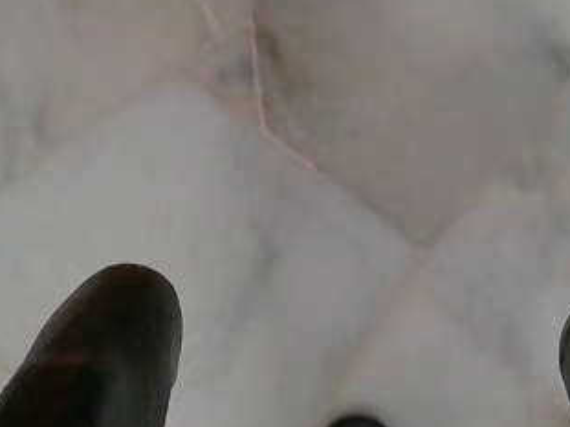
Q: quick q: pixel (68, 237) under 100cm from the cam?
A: Yes
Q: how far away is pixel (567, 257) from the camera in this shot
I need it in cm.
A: About 62.6cm from the camera.
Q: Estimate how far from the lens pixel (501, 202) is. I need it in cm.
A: Somewhere near 63.3cm.
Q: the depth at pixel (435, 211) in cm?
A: Looks like 63.3cm.
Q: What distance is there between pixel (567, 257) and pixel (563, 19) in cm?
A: Close to 20.7cm.
